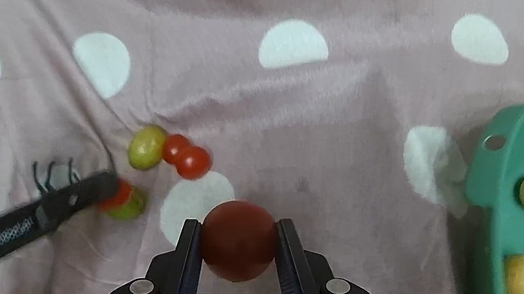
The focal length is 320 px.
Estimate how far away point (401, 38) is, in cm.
27.5
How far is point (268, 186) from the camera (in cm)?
24.3
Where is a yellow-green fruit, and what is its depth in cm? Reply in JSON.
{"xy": [145, 150], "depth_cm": 28.5}
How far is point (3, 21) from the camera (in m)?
0.29
